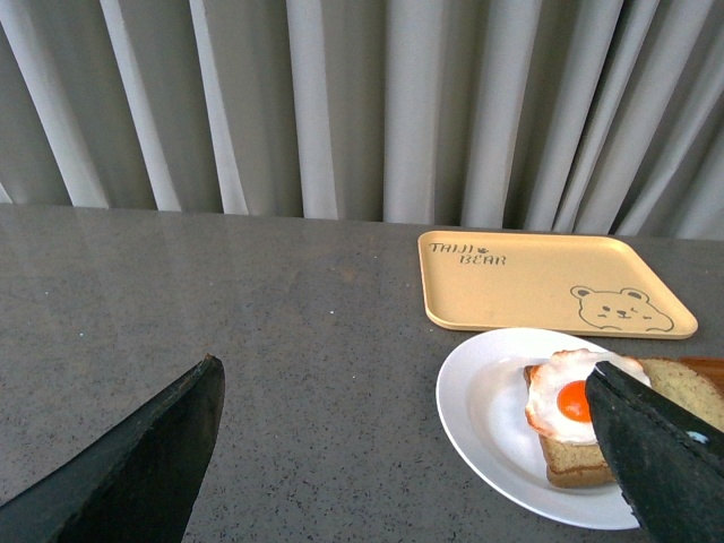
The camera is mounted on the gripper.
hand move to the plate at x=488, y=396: right: 0.106 m, down: 0.229 m, forward: 0.223 m
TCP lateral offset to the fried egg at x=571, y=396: right: 0.163 m
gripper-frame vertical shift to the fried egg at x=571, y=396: down: 0.197 m
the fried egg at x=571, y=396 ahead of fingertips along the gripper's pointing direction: 0.191 m
